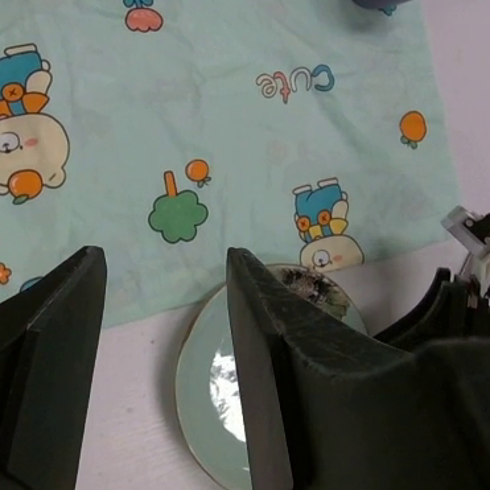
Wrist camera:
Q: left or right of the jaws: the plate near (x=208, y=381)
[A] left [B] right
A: B
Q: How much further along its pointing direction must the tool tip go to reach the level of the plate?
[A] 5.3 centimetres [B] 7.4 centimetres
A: B
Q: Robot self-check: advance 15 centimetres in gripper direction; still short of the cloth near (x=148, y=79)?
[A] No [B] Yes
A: B
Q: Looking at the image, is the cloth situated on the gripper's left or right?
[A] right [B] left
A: B
